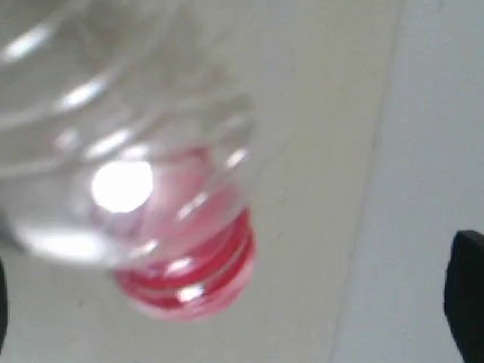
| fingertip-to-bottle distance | 5.2 centimetres |
